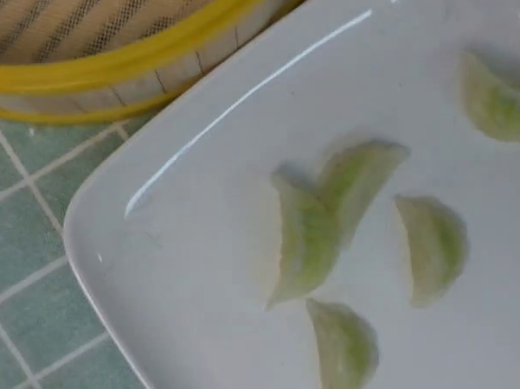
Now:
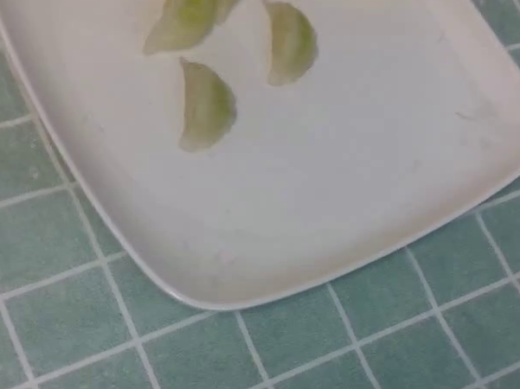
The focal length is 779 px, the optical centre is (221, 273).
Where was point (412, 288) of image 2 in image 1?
out of view
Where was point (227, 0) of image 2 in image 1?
[352, 211]
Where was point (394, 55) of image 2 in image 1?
out of view
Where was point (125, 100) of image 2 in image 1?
[255, 371]
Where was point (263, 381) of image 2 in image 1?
out of view
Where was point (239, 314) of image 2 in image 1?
out of view
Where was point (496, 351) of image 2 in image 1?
out of view
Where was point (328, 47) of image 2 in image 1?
[482, 239]
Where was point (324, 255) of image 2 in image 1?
out of view
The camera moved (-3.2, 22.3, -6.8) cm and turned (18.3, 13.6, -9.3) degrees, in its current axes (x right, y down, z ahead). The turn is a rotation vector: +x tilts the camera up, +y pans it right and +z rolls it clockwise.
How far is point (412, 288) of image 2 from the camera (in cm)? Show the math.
Same point in image 1: out of view, so can't triangulate
Depth by eye ≈ 37.9 cm
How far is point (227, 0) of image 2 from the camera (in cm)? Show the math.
Same point in image 1: (352, 211)
Lens distortion: small
With the camera's turn undone = (352, 211) rotated by (-18.3, -13.6, 9.3) degrees = (154, 470)
Parallax in y = 470 − 0 = 470 px
Pixels from centre = 470 − 273 = 197 px
Depth = (focal length × move down − pixels from centre × move ahead) / parallax = (779 × 22.3 − 197 × (-6.8)) / 470 = (17371.7 − (-1339.6)) / 470 = 18711.3 / 470 = 39.8 cm
